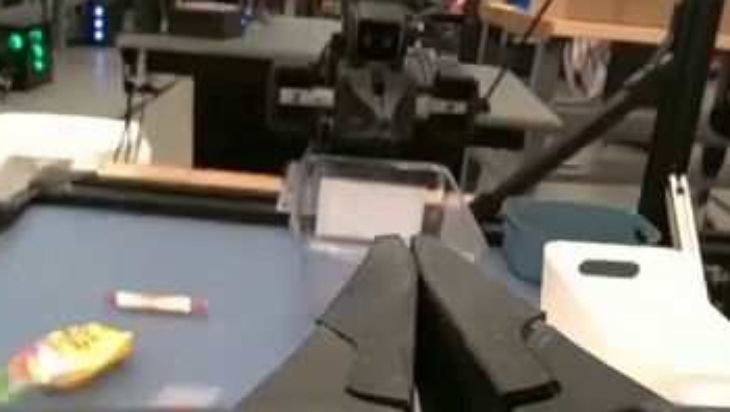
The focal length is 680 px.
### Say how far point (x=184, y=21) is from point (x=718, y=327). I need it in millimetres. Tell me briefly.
The distance of point (x=184, y=21) from point (x=718, y=327) is about 990 mm.

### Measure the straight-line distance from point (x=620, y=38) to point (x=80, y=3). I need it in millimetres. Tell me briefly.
The distance separating point (x=620, y=38) and point (x=80, y=3) is roughly 4903 mm.

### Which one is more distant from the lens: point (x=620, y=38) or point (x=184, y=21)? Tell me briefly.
Comparing point (x=620, y=38) with point (x=184, y=21), the object at greater depth is point (x=620, y=38).

